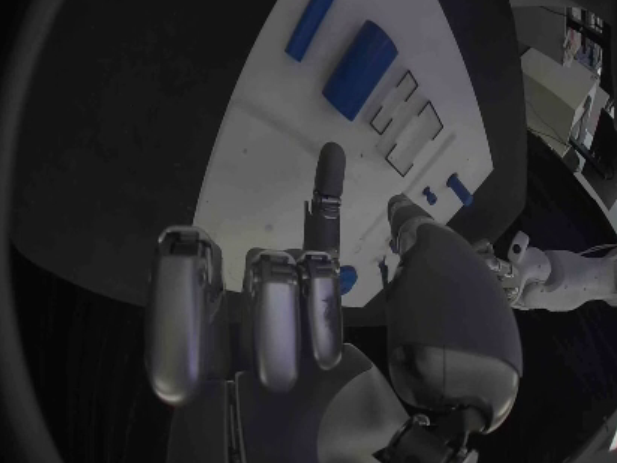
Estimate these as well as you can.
the cylinder longest dimension (mm) = 60
nearer item, the bar vs the cylinder = bar
